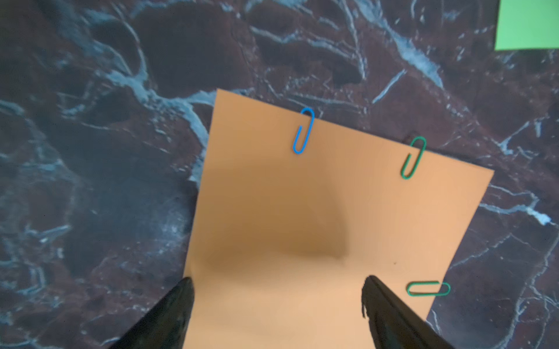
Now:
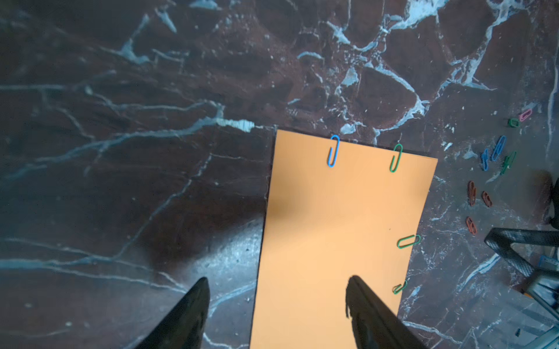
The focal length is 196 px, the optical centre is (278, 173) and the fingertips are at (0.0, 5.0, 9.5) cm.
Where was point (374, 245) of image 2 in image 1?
out of view
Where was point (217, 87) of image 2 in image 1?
[541, 184]
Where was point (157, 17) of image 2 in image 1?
[533, 125]
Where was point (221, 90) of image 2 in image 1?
[543, 187]
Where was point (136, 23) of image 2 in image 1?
[518, 127]
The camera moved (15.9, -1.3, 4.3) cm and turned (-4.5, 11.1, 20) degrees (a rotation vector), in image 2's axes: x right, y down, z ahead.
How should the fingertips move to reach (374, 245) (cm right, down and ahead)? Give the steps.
Match in image 1: out of view, so can't triangulate
Depth by eye ≈ 16.6 cm
Right of the camera ≈ 8.1 cm
Down from the camera ≈ 5.7 cm
From the fingertips = (right, down, depth) - fingertips = (8.1, 5.7, 16.6) - (0.0, 5.0, 9.5) = (8.1, 0.7, 7.1) cm
Between the fingers? no
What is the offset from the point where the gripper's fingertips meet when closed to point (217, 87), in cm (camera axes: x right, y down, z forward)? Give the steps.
Match in image 1: (541, 184)
Lens distortion: small
Corrected for the turn = (541, 184) rotated by (4.5, -11.1, -20) degrees = (447, 100)
Shift in x = 447 - 217 = 230 px
Pixels from centre = 447 - 278 = 169 px
Depth = (focal length * move right - pixels from centre * move ahead) / shift = (196 * 15.9 - 169 * 4.3) / 230 = (3116.4 - 726.7) / 230 = 2389.7 / 230 = 10.4 cm
Right of the camera ≈ -3.3 cm
Down from the camera ≈ -4.3 cm
From the fingertips = (right, down, depth) - fingertips = (-3.3, -4.3, 10.4) - (0.0, 5.0, 9.5) = (-3.3, -9.3, 0.9) cm
Between the fingers? no
